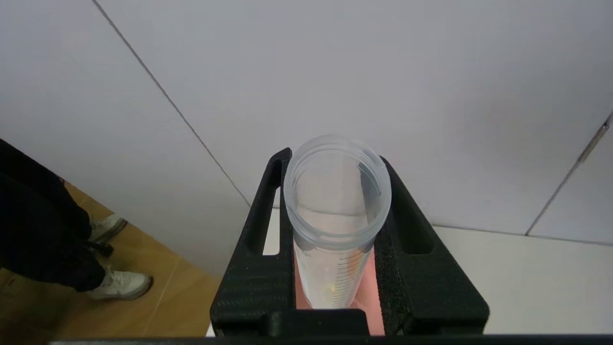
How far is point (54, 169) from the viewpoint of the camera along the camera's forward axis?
0.594 m

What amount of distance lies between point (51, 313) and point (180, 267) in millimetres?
671

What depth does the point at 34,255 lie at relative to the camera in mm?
1060

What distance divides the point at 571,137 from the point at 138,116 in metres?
0.447

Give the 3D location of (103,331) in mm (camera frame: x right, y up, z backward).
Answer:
(-845, -683, -1294)

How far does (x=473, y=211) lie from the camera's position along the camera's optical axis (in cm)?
37.7

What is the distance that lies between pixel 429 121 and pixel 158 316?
137.5cm

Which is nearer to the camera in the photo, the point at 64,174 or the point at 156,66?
the point at 156,66

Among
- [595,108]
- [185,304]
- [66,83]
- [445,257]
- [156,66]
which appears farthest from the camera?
[185,304]

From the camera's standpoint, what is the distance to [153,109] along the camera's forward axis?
1.187 ft

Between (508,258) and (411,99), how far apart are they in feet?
0.866

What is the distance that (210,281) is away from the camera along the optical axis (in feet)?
4.254

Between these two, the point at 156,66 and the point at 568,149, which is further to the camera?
the point at 156,66

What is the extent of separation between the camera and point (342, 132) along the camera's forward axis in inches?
12.56

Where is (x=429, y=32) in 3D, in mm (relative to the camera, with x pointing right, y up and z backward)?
(87, 95, -212)

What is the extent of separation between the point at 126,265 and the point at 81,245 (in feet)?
0.939

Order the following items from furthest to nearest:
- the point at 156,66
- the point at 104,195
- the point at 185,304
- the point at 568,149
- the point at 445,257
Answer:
the point at 185,304 > the point at 104,195 > the point at 156,66 > the point at 568,149 > the point at 445,257

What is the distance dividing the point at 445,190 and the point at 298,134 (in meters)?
0.182

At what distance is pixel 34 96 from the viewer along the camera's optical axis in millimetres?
394

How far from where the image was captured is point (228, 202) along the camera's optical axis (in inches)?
21.32

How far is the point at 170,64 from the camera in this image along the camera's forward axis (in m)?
0.298

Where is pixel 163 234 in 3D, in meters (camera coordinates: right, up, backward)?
(-0.373, -0.170, -0.822)

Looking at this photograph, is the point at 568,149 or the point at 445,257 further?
the point at 568,149
